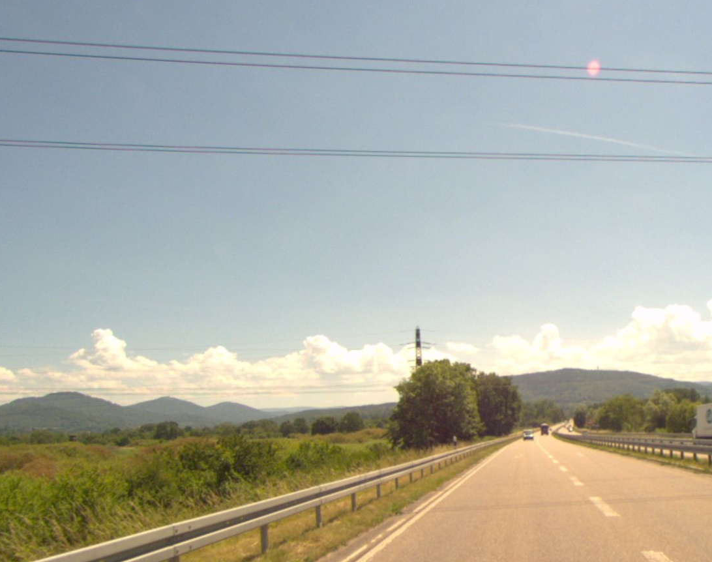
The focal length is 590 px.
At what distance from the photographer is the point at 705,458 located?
21.9m

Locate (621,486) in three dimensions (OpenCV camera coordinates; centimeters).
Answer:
(694, 524, 1417)

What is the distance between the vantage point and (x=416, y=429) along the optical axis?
57.3 meters

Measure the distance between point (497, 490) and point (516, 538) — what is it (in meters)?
7.53

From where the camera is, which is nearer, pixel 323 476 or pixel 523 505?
pixel 523 505

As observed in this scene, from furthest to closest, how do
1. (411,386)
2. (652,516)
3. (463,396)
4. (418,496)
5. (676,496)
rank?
(411,386)
(463,396)
(418,496)
(676,496)
(652,516)

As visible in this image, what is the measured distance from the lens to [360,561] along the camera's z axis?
7.46m

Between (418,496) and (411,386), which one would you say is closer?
(418,496)

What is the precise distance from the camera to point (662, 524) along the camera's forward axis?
8266mm

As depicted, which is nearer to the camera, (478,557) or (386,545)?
(478,557)

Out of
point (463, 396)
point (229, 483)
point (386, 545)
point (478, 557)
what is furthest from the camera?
point (463, 396)

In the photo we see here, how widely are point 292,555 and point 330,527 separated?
2.39 m

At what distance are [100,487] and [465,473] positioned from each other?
1180 centimetres

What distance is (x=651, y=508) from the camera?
1017 cm

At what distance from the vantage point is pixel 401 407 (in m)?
66.0

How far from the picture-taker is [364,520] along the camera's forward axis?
1048 centimetres

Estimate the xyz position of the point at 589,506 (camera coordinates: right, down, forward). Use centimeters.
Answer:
(468, 443, 1095)

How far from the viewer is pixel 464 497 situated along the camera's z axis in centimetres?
1390

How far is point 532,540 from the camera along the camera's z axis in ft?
25.6

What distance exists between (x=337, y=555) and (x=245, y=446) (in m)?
23.0

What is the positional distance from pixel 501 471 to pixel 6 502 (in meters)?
15.3

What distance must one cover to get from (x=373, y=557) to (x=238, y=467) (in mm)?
23636

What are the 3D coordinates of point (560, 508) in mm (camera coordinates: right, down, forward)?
(4042, 4464, 11014)
